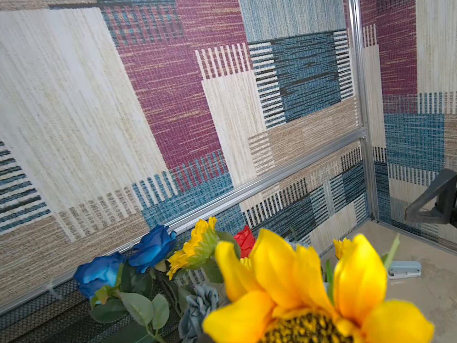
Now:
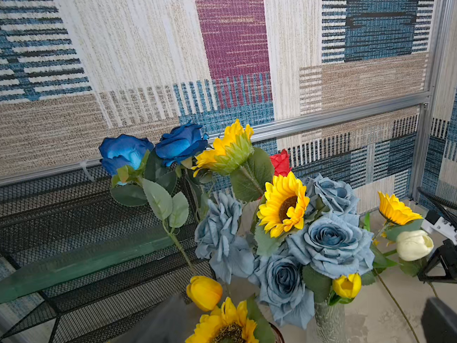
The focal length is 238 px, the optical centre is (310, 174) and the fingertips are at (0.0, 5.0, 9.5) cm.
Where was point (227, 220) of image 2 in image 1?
[207, 310]
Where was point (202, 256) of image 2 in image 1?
out of view
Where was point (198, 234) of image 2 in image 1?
[181, 330]
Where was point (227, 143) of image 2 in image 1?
[195, 244]
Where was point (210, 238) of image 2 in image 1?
[194, 331]
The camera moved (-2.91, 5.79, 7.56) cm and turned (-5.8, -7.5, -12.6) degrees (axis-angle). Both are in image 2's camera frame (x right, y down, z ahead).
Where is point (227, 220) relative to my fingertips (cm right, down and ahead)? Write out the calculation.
Same point in image 1: (207, 310)
Lens distortion: small, but non-square pixels can throw off triangulation
Estimated depth ~ 26.8 cm
Right of the camera ~ -9.3 cm
Down from the camera ~ 4.9 cm
From the fingertips = (right, down, depth) - fingertips = (-9.3, 4.9, 26.8) - (0.0, 5.0, 9.5) = (-9.3, -0.1, 17.3) cm
Would closing now pinch that exact spot? no
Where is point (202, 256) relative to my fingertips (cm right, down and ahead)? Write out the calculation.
Same point in image 1: out of view, so can't triangulate
Estimated depth ~ 27.6 cm
Right of the camera ~ -12.5 cm
Down from the camera ~ 8.9 cm
From the fingertips = (right, down, depth) - fingertips = (-12.5, 8.9, 27.6) - (0.0, 5.0, 9.5) = (-12.5, 3.9, 18.1) cm
Would closing now pinch that exact spot? no
